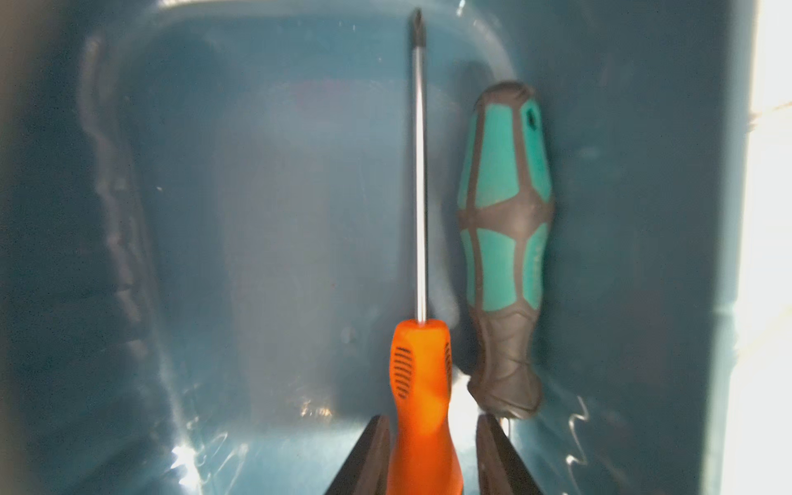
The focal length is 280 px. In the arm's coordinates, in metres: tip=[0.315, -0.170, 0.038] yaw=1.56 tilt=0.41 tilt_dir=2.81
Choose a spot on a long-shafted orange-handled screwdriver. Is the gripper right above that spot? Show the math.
Long-shafted orange-handled screwdriver: pixel (423, 377)
Where the gripper would land: (418, 420)
Offset right in the picture ≈ 0.002 m
Offset up in the picture ≈ 0.016 m
Picture right, in the arm's axes = (cos(yaw), sin(yaw)) = (cos(1.56), sin(1.56)) = (0.011, 1.000)
Picture up, in the arm's axes = (-sin(yaw), cos(yaw)) = (-1.000, 0.011)
Move = offset right × picture right + offset up × picture up = 0.002 × (0.011, 1.000) + 0.016 × (-1.000, 0.011) = (-0.016, 0.002) m
New position = tip + move = (0.315, -0.170) + (-0.016, 0.002) = (0.299, -0.168) m
Length of the move = √((-0.016)² + 0.002²) = 0.016 m
Lined up (within 0.02 m)? 0.016 < 0.02, so yes
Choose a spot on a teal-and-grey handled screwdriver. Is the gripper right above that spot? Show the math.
Teal-and-grey handled screwdriver: pixel (505, 240)
Where the gripper would land: (418, 420)
Offset right in the picture ≈ 0.026 m
Offset up in the picture ≈ 0.057 m
Picture right, in the arm's axes = (cos(yaw), sin(yaw)) = (cos(1.56), sin(1.56)) = (0.011, 1.000)
Picture up, in the arm's axes = (-sin(yaw), cos(yaw)) = (-1.000, 0.011)
Move = offset right × picture right + offset up × picture up = 0.026 × (0.011, 1.000) + 0.057 × (-1.000, 0.011) = (-0.057, 0.027) m
New position = tip + move = (0.315, -0.170) + (-0.057, 0.027) = (0.258, -0.143) m
Length of the move = √((-0.057)² + 0.027²) = 0.063 m
Lined up (within 0.02 m)? 0.063 ≥ 0.02, so no
